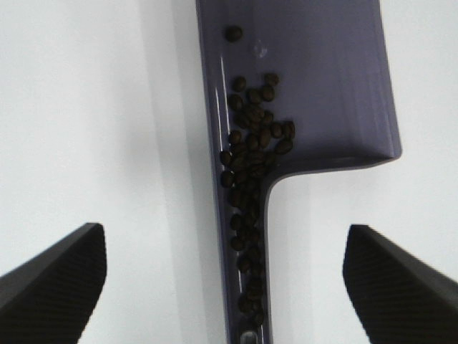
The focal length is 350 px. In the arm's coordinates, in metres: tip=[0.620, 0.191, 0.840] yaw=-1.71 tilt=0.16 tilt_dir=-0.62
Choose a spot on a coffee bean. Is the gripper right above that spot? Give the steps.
Coffee bean: at (250, 153)
Where the gripper would land: (211, 160)
Offset right in the picture ≈ 0.027 m
Offset up in the picture ≈ 0.006 m
Picture right, in the arm's axes = (cos(yaw), sin(yaw)) = (cos(-1.71), sin(-1.71)) = (-0.139, -0.990)
Picture up, in the arm's axes = (-sin(yaw), cos(yaw)) = (0.990, -0.139)
Move = offset right × picture right + offset up × picture up = 0.027 × (-0.139, -0.990) + 0.006 × (0.990, -0.139) = (0.002, -0.028) m
Goal = tip + move = (0.620, 0.191) + (0.002, -0.028) = (0.622, 0.163) m
Length of the move = √(0.002² + (-0.028)²) = 0.028 m
Lined up (within 0.02 m)? 0.028 ≥ 0.02, so no
